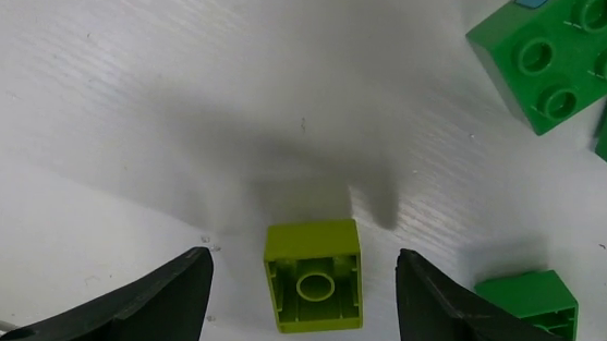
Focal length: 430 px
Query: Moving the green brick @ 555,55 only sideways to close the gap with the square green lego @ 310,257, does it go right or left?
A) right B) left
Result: B)
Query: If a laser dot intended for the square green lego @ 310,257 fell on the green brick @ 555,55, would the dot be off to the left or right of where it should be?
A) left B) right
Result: B)
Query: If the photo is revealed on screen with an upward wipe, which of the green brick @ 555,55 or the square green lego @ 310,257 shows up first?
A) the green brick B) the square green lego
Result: B)
